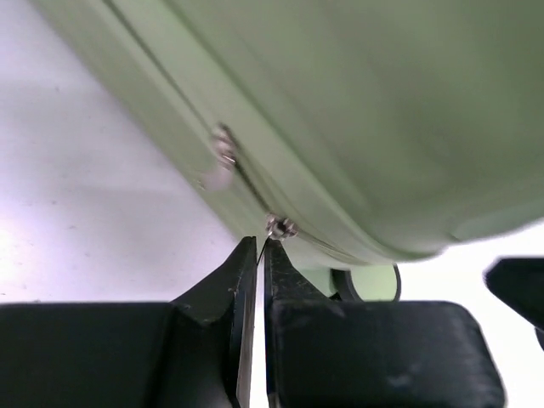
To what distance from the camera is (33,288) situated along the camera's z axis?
200 millimetres

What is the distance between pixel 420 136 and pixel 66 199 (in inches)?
8.73

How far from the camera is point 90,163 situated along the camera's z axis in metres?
0.23

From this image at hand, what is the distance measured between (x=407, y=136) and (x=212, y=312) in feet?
0.25

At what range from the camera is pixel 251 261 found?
0.12 meters

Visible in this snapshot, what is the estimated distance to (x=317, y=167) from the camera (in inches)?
5.00

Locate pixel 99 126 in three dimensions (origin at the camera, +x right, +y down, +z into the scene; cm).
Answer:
(-13.0, -5.9, 24.0)

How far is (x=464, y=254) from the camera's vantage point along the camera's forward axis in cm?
34.8

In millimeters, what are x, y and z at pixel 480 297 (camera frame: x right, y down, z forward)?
(212, 95, 340)

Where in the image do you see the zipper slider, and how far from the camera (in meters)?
(280, 226), 0.156 meters

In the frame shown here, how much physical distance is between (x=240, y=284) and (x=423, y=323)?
0.07 metres

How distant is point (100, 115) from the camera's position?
9.55 inches

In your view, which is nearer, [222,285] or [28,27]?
[222,285]

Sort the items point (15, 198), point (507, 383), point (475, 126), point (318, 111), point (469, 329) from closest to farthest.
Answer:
point (469, 329)
point (475, 126)
point (318, 111)
point (15, 198)
point (507, 383)

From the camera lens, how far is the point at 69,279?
0.684 feet

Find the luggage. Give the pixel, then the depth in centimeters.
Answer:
[382, 111], 10.1 centimeters

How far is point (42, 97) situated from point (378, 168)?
243 mm

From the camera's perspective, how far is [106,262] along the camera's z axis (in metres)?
0.22

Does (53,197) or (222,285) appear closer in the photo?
(222,285)
